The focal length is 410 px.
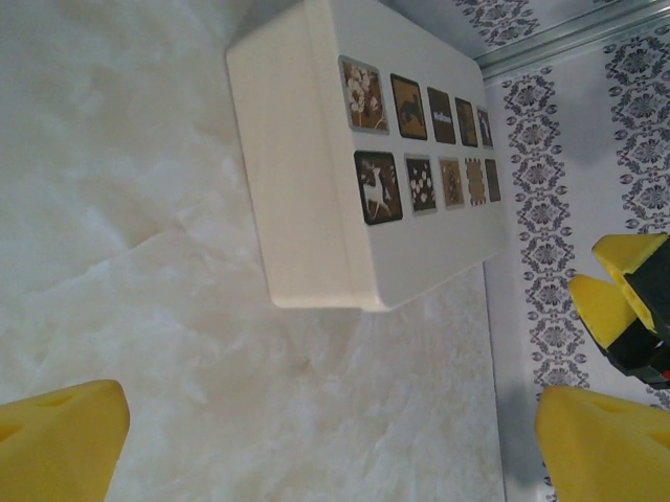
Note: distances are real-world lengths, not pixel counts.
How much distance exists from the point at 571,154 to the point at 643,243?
0.386 metres

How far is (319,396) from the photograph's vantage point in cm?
29.5

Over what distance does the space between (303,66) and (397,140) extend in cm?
6.8

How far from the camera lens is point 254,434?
0.247 m

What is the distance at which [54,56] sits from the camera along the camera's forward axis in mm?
182

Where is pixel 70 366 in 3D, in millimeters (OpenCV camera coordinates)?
(-110, 48, 175)

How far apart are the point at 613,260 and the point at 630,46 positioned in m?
0.452

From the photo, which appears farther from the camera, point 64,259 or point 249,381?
point 249,381

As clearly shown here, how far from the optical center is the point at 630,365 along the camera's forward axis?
12.57 inches

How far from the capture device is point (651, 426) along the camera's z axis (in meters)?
0.071

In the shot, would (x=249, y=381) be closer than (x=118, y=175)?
No

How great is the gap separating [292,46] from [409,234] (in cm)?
12.3

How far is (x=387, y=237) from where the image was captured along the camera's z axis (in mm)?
224

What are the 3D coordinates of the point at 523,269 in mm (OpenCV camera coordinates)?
(295, 22, 617)

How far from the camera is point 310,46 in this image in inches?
8.34

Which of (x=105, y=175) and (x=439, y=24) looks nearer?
(x=105, y=175)

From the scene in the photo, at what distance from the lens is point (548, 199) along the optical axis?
598 millimetres
